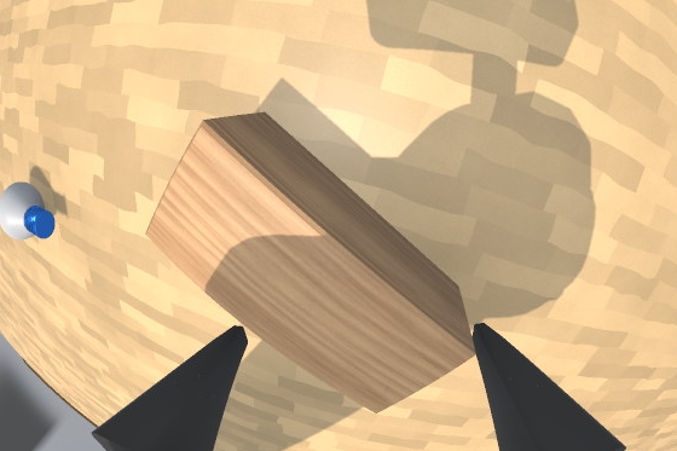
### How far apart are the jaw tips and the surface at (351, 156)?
64 millimeters

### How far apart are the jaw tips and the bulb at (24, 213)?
201 millimeters

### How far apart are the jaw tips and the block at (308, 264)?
47 millimeters

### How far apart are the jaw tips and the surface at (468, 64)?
101 millimeters

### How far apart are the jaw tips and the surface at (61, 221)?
197 millimeters

